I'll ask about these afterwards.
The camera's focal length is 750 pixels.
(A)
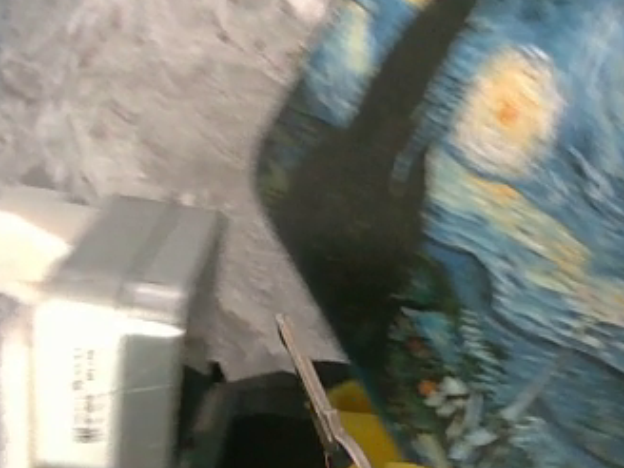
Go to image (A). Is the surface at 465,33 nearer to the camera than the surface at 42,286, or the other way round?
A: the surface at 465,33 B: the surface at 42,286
B
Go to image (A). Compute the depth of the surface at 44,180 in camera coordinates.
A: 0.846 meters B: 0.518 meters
B
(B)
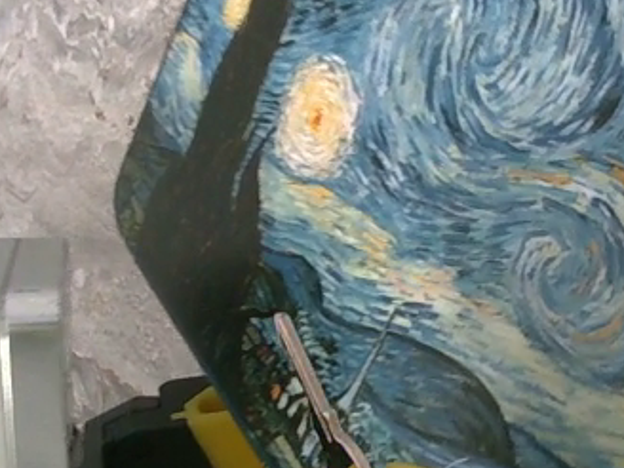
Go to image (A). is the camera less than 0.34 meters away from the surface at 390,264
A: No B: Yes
B
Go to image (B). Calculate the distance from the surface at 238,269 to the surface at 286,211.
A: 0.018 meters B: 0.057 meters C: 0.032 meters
A
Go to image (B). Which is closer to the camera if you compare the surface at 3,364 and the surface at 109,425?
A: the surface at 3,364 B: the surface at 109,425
A
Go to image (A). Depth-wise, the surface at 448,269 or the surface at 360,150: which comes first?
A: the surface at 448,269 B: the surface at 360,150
A
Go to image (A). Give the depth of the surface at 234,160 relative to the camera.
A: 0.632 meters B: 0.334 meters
B
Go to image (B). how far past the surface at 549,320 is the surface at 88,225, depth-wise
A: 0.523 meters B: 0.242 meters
B
